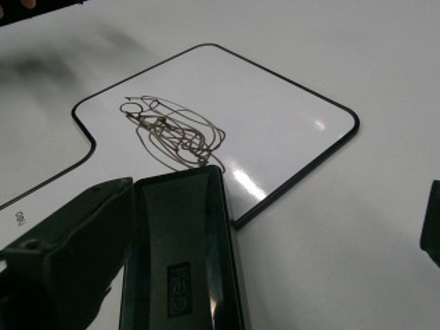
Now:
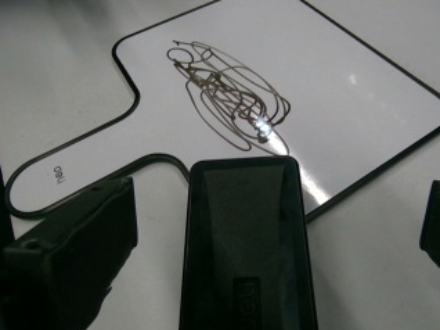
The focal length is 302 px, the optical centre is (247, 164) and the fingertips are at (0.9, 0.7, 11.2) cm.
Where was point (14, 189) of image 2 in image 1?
out of view
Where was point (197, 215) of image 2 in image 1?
[137, 221]
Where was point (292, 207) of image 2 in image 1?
[216, 203]
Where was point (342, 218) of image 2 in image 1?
[274, 216]
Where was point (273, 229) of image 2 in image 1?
[200, 223]
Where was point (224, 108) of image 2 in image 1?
[169, 144]
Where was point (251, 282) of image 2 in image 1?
[183, 267]
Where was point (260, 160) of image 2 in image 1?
[189, 171]
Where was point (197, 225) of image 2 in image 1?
[137, 229]
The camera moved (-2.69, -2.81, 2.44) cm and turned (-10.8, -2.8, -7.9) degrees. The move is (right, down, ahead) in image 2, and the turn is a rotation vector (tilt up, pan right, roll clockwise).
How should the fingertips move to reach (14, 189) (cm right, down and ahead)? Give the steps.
Same point in image 1: out of view, so can't triangulate
Depth by eye: about 17.4 cm
Right of the camera: about -13.6 cm
Down from the camera: about 1.4 cm
Offset = (right, down, depth) - fingertips = (-13.6, 1.4, 17.4) - (0.9, 0.7, 11.2) = (-14.5, 0.7, 6.2) cm
Would closing now pinch that exact spot? no
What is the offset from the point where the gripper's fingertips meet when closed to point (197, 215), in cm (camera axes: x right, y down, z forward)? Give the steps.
Same point in image 1: (137, 221)
Lens distortion: small
With the camera's turn undone = (137, 221) rotated by (10.8, 2.8, 7.9) degrees = (152, 149)
Shift in y = 149 - 215 = -66 px
Pixels from centre = 149 - 164 = -15 px
Depth = (focal length * move down - pixels from centre * move ahead) / shift = (302 * (-2.81) - (-15) * 2.44) / (-66) = (-848.62 - (-36.6)) / (-66) = -812.02 / (-66) = 12.3 cm
Right of the camera = (x - centre x) * depth / focal length = (197 - 247) * 12.3 / 302 = -2.0 cm
Down from the camera = (y - centre y) * depth / focal length = (215 - 164) * 12.3 / 302 = 2.1 cm
Offset = (right, down, depth) - fingertips = (-2.0, 2.1, 12.3) - (0.9, 0.7, 11.2) = (-2.9, 1.4, 1.1) cm
Would closing now pinch that exact spot? maybe
